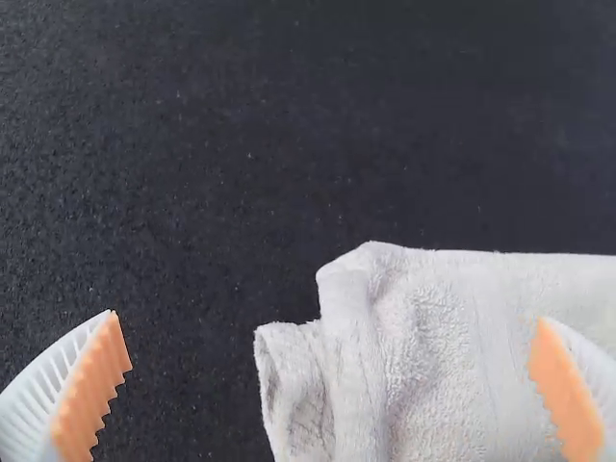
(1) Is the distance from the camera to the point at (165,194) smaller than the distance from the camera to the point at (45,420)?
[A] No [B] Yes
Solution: A
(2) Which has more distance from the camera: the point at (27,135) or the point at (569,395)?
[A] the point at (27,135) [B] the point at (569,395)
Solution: A
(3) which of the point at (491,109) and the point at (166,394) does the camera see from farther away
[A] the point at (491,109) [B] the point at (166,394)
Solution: A
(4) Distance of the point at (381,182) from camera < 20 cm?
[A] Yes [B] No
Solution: B
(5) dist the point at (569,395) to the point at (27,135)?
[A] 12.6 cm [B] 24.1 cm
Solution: B
